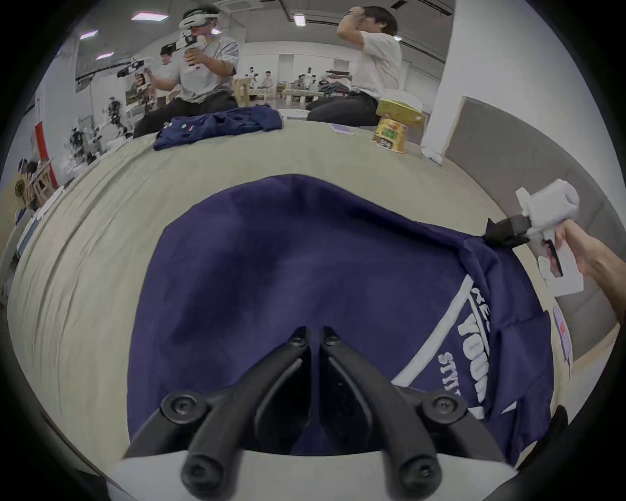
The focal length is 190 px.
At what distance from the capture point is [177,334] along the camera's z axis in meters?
0.106

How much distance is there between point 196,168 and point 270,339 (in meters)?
0.331

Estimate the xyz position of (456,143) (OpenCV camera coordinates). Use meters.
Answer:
(0.730, -0.548, 0.652)

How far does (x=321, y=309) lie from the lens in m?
0.139

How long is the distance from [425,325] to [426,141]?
1.471 m

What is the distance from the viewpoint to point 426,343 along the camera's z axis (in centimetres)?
13.5

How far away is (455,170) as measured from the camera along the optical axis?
56.4cm

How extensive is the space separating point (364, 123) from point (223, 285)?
43.22 inches

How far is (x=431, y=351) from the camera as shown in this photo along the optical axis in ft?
0.426

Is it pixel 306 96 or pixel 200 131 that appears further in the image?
pixel 306 96

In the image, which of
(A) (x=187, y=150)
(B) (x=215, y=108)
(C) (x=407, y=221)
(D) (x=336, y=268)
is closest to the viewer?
(D) (x=336, y=268)

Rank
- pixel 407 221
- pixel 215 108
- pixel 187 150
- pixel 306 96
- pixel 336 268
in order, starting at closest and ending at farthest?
pixel 336 268
pixel 407 221
pixel 187 150
pixel 215 108
pixel 306 96

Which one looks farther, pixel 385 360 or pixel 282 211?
pixel 282 211

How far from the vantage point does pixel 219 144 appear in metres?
0.377

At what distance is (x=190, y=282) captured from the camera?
127mm

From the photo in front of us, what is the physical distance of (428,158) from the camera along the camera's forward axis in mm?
566

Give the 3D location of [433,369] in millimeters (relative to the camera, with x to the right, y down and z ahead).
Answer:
(107, 105, 120)

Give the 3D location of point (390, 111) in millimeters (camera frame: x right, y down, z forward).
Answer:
(252, -456, 460)

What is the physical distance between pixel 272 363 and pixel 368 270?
12.8 cm

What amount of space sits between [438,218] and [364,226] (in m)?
0.175

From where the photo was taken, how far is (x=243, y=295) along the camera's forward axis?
0.141 m

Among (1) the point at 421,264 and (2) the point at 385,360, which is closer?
(2) the point at 385,360

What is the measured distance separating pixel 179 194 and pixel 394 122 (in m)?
0.635
